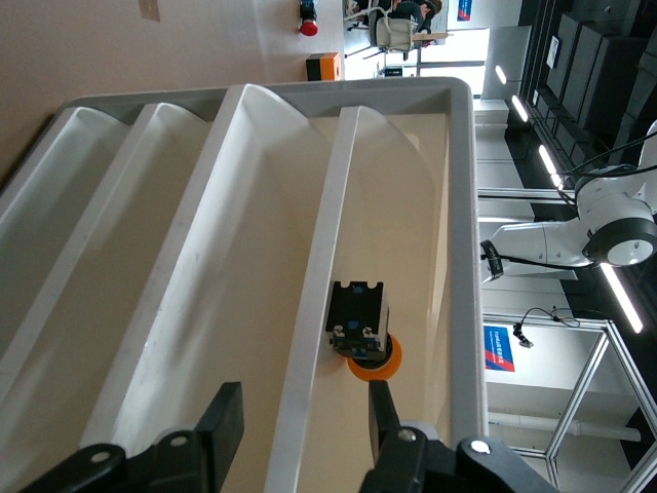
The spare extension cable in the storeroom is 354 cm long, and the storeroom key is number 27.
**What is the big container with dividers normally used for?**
It is used to keep small parts sorted and separate.

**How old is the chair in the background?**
Can't tell from the photo.

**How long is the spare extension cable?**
The spare extension cable is 354 cm long.

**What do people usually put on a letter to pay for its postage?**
A stamp.

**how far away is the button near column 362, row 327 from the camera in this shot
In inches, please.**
8.2

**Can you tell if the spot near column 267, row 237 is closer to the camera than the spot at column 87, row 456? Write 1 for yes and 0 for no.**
0

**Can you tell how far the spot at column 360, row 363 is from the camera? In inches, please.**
9.3

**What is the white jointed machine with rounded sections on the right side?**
A robot arm.

